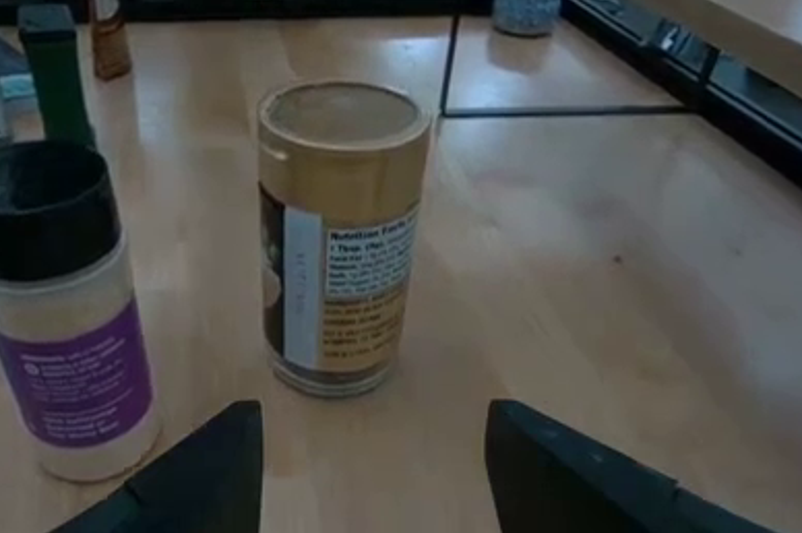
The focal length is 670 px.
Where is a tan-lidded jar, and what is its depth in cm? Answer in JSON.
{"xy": [344, 131], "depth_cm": 22.5}
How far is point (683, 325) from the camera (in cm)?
32.0
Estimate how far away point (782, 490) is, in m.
0.248
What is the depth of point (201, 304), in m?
0.323
